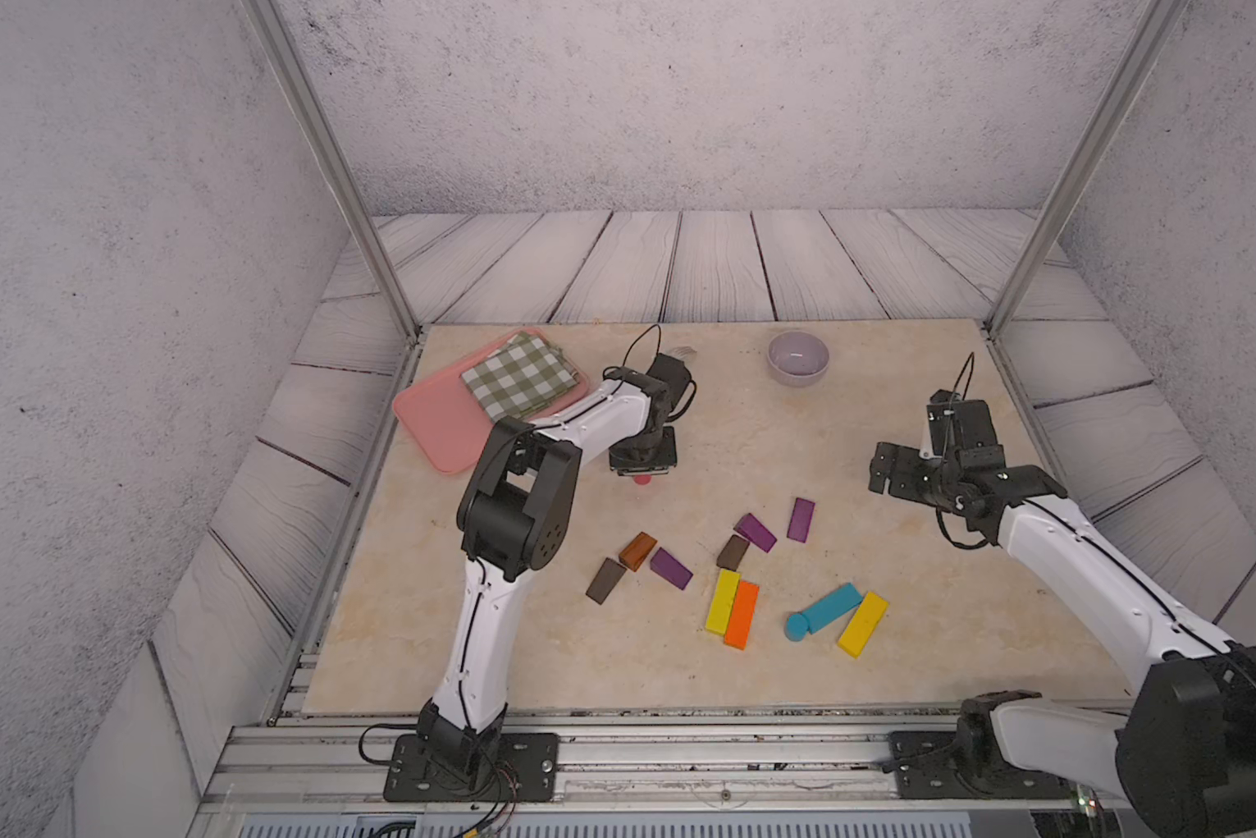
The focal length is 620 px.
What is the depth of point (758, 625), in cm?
86.1
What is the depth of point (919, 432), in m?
1.073
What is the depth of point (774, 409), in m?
1.108
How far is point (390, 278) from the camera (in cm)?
115.8
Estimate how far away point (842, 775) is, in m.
0.749
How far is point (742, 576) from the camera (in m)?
0.903
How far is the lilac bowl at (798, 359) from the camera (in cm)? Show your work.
Edge pixels: (765, 359), (830, 359)
Actual size ≈ 11.7 cm
Apparent size = 830 - 765 = 65 px
Depth = focal length · actual size / apparent size = 620 · 11.7 / 65 = 111.6 cm
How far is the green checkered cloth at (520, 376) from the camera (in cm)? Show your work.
Edge pixels: (478, 402), (561, 351)
Actual size ≈ 17.9 cm
Apparent size = √((561 - 478)² + (402 - 351)²) = 97 px
Depth = focal length · actual size / apparent size = 620 · 17.9 / 97 = 114.4 cm
